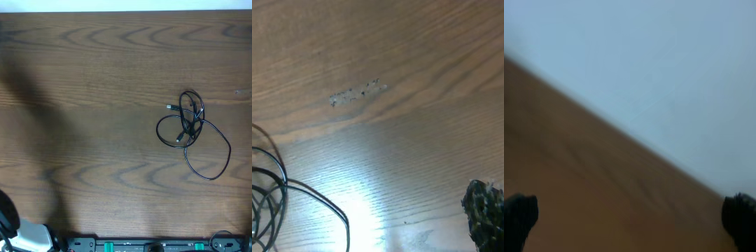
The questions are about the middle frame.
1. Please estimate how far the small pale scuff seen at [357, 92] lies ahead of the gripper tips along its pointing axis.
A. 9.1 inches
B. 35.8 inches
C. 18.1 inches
A
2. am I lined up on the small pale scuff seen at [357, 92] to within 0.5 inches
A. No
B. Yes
A
